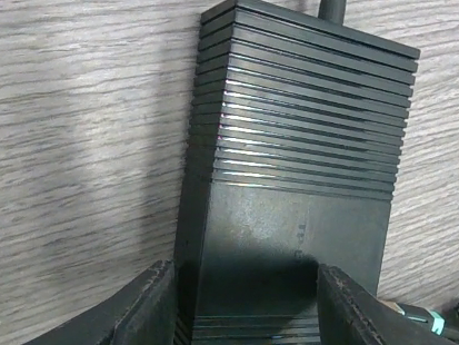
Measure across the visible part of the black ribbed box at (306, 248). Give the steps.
Actual size ~ 6.8 cm
Opposite edges: (176, 233), (382, 257)
Apparent size = sqrt((382 - 176)**2 + (257 - 233)**2) = 207 px
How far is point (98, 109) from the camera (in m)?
0.140
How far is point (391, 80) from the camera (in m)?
0.154
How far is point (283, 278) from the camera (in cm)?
14.5
